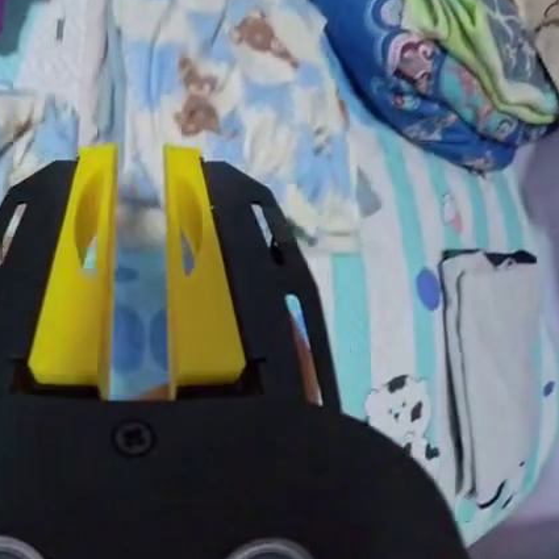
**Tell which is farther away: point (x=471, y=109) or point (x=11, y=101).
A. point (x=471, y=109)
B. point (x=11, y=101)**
A. point (x=471, y=109)

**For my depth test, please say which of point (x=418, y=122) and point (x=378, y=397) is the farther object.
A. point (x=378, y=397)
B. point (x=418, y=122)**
B. point (x=418, y=122)

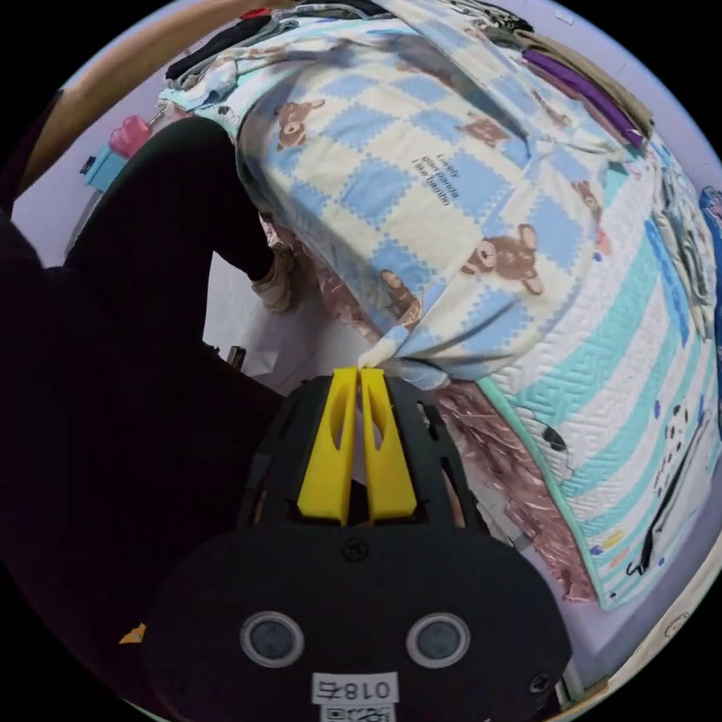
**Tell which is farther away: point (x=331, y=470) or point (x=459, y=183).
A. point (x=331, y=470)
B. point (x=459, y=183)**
B. point (x=459, y=183)

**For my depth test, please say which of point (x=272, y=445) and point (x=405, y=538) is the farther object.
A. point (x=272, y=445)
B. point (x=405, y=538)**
A. point (x=272, y=445)

